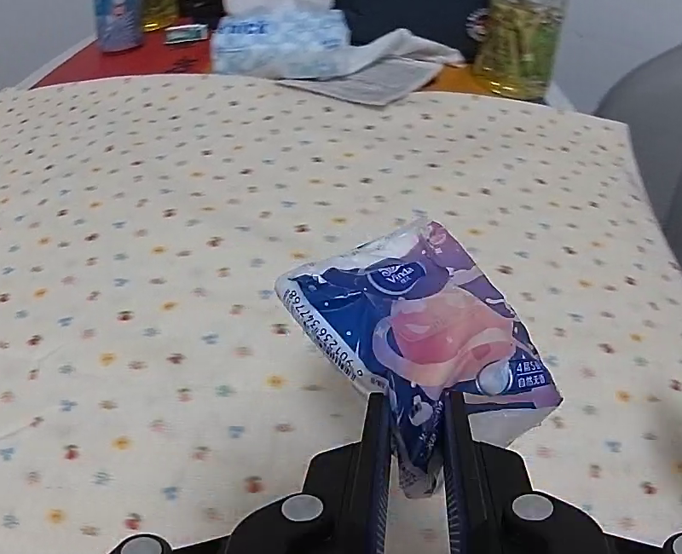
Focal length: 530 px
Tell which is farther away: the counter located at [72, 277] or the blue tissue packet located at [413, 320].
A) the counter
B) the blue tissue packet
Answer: A)
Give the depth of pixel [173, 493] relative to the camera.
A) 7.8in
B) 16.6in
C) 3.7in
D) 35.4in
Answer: A)
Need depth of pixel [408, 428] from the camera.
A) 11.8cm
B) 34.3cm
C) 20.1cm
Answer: A)
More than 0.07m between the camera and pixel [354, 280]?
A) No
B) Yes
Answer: B)
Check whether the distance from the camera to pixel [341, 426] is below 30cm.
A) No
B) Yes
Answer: B)
